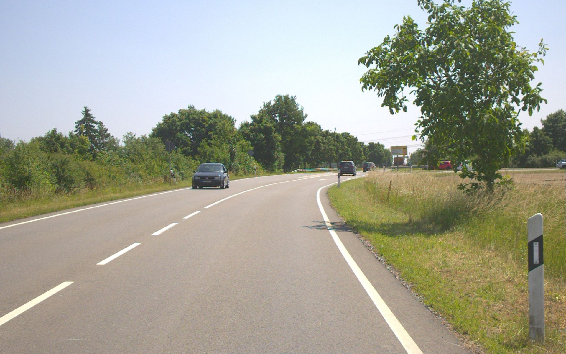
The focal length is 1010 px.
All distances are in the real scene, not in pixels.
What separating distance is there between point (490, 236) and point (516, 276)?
4.54 meters

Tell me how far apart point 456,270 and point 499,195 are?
1006 centimetres

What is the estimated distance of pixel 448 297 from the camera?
11.4 m

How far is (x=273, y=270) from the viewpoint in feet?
45.9

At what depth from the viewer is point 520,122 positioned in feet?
75.1

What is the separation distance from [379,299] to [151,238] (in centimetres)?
877

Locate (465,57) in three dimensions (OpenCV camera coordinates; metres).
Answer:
(4.16, -2.59, 22.85)

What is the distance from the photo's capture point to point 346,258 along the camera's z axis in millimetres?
15906

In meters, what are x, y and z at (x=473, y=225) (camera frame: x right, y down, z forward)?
(3.91, 1.06, 20.48)

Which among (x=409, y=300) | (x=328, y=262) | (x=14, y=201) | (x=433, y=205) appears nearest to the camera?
(x=409, y=300)

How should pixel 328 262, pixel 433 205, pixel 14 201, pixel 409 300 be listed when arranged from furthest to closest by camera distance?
1. pixel 14 201
2. pixel 433 205
3. pixel 328 262
4. pixel 409 300

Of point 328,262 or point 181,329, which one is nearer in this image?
point 181,329

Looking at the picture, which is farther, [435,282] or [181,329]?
[435,282]

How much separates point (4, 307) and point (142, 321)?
1.77 metres

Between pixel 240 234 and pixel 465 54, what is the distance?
6521 mm

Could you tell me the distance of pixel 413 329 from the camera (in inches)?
361

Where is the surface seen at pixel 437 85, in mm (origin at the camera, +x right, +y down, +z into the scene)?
(3648, -2027, 23551)

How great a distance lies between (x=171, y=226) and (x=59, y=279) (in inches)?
406

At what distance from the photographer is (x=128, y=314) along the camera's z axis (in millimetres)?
9874

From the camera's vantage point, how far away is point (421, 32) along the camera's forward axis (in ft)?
80.9

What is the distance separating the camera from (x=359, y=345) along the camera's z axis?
835 cm

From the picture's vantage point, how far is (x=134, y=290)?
11.8 m

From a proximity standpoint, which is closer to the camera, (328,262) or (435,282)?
(435,282)
